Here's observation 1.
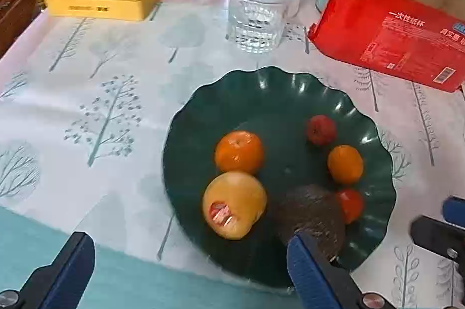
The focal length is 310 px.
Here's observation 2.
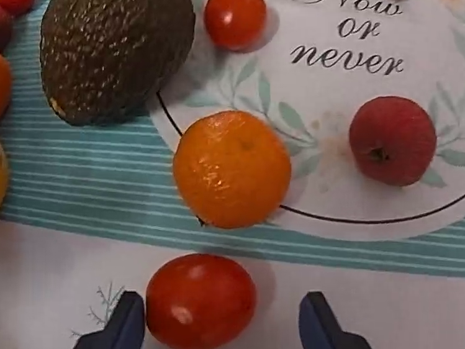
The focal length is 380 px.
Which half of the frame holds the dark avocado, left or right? left
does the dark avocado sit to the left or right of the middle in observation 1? right
